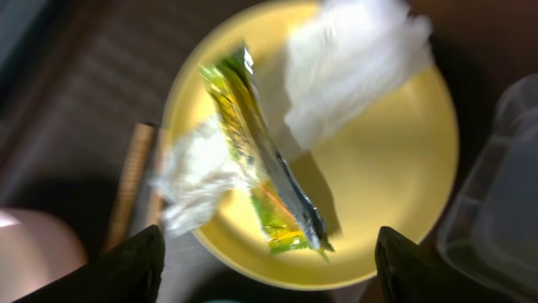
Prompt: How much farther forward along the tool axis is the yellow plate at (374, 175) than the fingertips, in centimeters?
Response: Approx. 9.4 cm.

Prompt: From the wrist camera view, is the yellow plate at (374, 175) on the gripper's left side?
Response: No.

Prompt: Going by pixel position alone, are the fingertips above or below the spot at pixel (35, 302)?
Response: Above.

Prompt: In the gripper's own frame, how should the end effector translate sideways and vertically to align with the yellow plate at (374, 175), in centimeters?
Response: 7.4 cm to the right and 2.3 cm down.

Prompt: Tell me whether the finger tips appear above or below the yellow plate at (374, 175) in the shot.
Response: Below.

